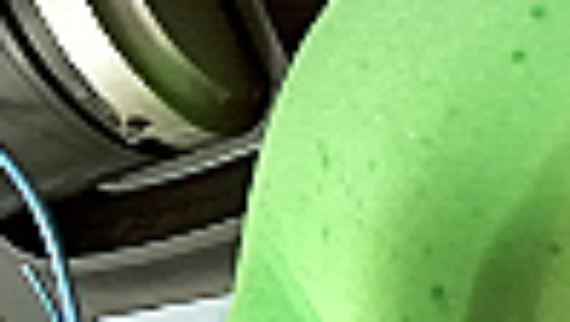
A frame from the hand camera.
Query: is pixel 8,175 nearer to camera compared to pixel 43,8
Format: JSON
Result: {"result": false}
Query: As seen in the photo, which lies farther from the camera: pixel 187,175 or pixel 152,135? Format: JSON
Result: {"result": "pixel 187,175"}
Query: Report the depth value at pixel 198,255. (in centimeters) A rough figure will do. Format: JSON
Result: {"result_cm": 29}
Query: Along the viewing direction, how far away is pixel 106,8 in centimeters? A rough figure will do. Format: JSON
Result: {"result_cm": 15}
Query: Camera distance of pixel 267,20 in centimeters? A rough figure will do. Format: JSON
Result: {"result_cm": 19}
Query: I'd like to know the distance between pixel 198,255 and pixel 43,8. (in centimeters) A rough figure will do. Format: JSON
Result: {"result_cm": 17}
